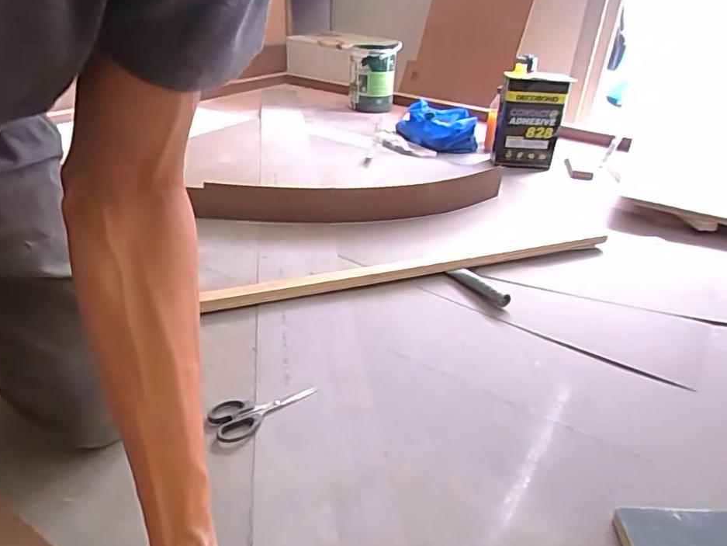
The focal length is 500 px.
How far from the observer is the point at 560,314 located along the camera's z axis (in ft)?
4.382

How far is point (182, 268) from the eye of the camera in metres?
0.333

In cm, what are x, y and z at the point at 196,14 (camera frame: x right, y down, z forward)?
(-7.8, -12.2, 23.8)

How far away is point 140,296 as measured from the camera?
1.041 feet

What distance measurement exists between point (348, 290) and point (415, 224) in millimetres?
396

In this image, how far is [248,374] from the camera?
26.48 inches

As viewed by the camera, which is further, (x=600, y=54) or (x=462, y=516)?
(x=600, y=54)

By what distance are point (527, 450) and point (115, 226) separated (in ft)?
1.636

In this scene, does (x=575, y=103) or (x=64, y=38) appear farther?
(x=575, y=103)

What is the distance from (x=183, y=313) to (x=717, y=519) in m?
0.525

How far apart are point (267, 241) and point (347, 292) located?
278 mm

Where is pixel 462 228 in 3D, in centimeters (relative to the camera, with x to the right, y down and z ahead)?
(22.7, -10.2, 115.3)

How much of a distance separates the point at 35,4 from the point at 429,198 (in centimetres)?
112.0

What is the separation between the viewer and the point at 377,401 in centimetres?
64.8

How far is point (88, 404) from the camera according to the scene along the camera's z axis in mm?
506

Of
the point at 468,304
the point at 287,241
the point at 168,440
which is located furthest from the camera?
the point at 287,241

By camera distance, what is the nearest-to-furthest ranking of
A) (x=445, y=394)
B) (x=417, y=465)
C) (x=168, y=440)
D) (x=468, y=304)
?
(x=168, y=440)
(x=417, y=465)
(x=445, y=394)
(x=468, y=304)

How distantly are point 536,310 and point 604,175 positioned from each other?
0.486m

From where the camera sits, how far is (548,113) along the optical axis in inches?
56.75

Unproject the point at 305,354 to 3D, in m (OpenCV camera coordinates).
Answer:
(-0.081, 0.114, 0.707)

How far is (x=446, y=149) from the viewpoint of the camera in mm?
1621

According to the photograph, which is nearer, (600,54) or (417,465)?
(417,465)

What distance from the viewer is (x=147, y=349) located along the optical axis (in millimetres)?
317
